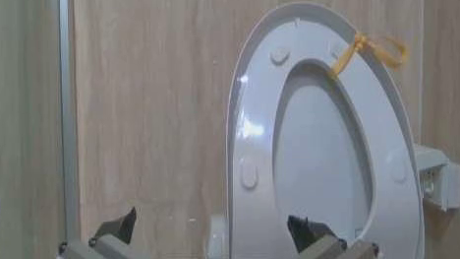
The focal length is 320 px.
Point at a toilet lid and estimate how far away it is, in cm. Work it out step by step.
Position in the image: (320, 151)
Endpoints: (227, 148), (412, 148)
Apparent span = 412 - 227 = 185 px
Real span ≈ 36.8 cm
Distance from the camera = focal length × real span / apparent span = 320 × 36.8 / 185 = 63.7 cm
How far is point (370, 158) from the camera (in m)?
0.63
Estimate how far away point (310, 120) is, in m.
0.69
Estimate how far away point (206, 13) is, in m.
0.95
